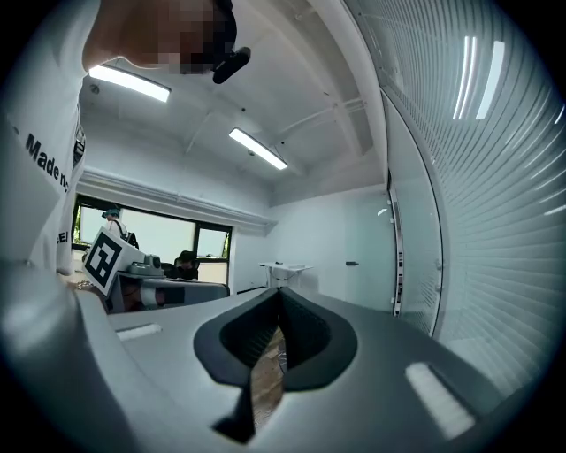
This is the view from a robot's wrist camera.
(1) How much greater is the camera distance to the spot at [213, 161] than to the spot at [397, 173] (centimetres)? Roughly is fine. Write numbers in words.
Solution: One hundred fifty-eight centimetres
(2) closer one? the spot at [348, 230] / the spot at [308, 240]
Solution: The spot at [348, 230]
(3) I'd like to know the distance between the spot at [213, 208] and the spot at [213, 161]. (Unit: centimetres) Roughly is fine. Write numbers in words.
Solution: One hundred fourteen centimetres
(4) How much distance separates the camera from the spot at [224, 212] (centimetres)? Roughly is fine. Write numbers in words.
Solution: Two hundred sixty-four centimetres
(5) Find the real distance, not the image one, between the spot at [348, 230] and the spot at [292, 136]. (Unit: centimetres) Roughly is fine. Write numbers in words.
Solution: Two hundred seven centimetres
(6) How far into the scene is the spot at [292, 136], counting from the camera (centimetres)? Roughly is fine. Write numbers in words.
Solution: Two hundred thirty-two centimetres
(7) How far does the spot at [213, 208] lie from the point of view of this shot (centimetres)? Roughly is fine. Write numbers in words.
Solution: Two hundred thirty-four centimetres
